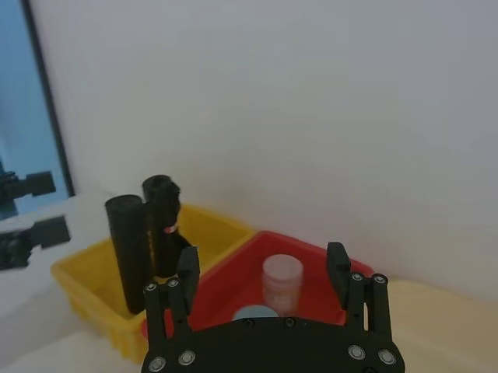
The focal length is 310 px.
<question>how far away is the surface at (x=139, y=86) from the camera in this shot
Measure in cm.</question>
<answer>~57.3 cm.</answer>
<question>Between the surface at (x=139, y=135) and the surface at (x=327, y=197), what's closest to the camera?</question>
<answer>The surface at (x=327, y=197).</answer>
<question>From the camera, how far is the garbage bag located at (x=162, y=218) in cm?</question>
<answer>~43.3 cm.</answer>
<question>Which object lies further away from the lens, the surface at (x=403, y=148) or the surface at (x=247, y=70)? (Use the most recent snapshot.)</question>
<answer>The surface at (x=247, y=70).</answer>
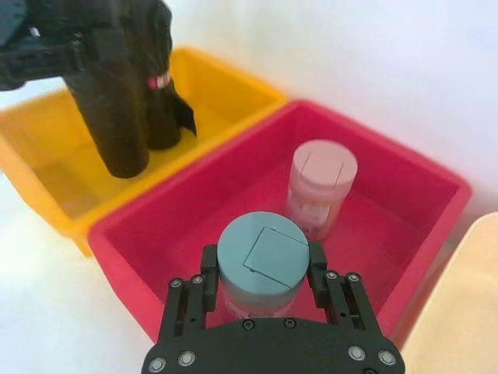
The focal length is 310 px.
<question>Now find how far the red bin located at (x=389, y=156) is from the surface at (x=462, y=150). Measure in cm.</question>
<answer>~5.5 cm.</answer>
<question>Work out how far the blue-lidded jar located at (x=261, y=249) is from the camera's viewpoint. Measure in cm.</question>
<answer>~15.4 cm.</answer>
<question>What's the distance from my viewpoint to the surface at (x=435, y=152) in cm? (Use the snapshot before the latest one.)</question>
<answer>~32.4 cm.</answer>
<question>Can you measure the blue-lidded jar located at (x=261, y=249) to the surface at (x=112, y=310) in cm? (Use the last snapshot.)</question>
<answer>~15.3 cm.</answer>
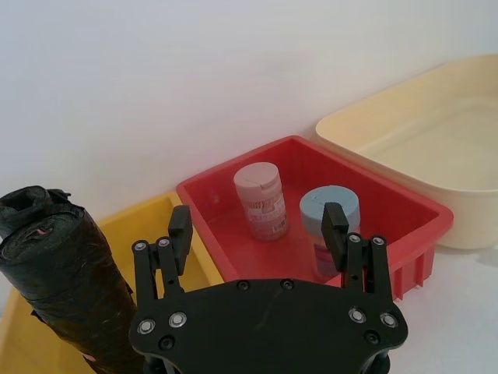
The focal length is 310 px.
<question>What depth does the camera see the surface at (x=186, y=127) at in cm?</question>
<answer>~37.1 cm.</answer>
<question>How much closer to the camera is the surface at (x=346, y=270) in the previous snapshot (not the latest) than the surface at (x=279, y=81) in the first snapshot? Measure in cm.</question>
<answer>14.8 cm.</answer>
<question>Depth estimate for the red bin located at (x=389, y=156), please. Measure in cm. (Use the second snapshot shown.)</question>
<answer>~27.2 cm.</answer>
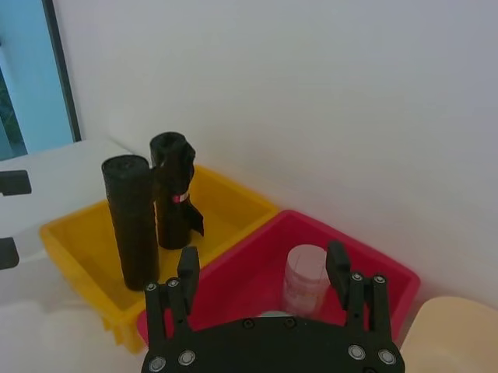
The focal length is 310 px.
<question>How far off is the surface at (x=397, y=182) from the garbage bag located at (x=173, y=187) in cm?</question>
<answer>~25.3 cm.</answer>
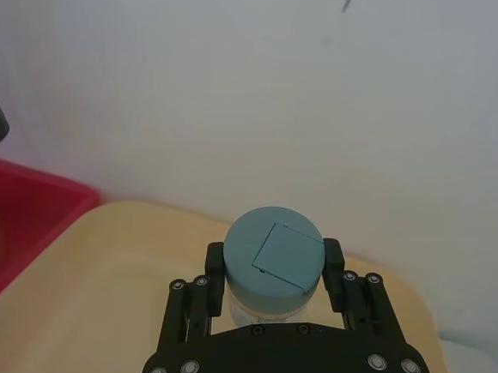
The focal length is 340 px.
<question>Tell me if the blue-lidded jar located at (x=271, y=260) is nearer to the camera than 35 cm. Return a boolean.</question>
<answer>True</answer>
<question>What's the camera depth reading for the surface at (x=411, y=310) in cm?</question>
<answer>~33.9 cm.</answer>
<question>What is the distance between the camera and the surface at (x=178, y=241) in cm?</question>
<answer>~38.3 cm.</answer>
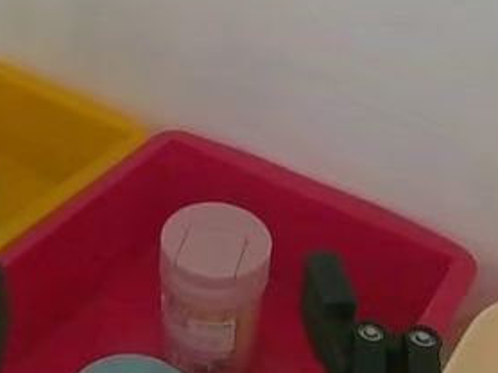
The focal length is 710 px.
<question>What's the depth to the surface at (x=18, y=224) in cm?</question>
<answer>~33.1 cm.</answer>
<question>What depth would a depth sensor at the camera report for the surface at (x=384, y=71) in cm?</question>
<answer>~34.3 cm.</answer>
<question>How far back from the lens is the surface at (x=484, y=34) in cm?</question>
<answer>~31.2 cm.</answer>
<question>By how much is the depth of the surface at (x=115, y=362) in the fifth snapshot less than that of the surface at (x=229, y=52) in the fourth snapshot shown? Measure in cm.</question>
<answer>9.8 cm.</answer>
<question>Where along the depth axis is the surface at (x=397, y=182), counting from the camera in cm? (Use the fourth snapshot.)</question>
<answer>~32.2 cm.</answer>
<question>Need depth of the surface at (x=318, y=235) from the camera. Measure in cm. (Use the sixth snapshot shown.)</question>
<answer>~38.2 cm.</answer>
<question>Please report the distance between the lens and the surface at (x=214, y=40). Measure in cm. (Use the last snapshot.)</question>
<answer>~38.2 cm.</answer>
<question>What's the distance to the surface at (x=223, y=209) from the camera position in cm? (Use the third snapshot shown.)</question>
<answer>~42.5 cm.</answer>
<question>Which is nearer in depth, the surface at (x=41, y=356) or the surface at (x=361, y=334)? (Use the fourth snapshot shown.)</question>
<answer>The surface at (x=361, y=334).</answer>
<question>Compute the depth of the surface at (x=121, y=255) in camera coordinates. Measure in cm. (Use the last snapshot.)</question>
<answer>~39.3 cm.</answer>
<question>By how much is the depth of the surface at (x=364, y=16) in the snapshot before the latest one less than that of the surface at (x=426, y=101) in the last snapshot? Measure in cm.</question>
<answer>9.9 cm.</answer>
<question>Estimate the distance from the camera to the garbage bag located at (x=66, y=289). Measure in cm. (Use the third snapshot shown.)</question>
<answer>~17.3 cm.</answer>
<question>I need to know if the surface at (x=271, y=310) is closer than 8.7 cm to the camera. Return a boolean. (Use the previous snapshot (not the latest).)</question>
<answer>False</answer>
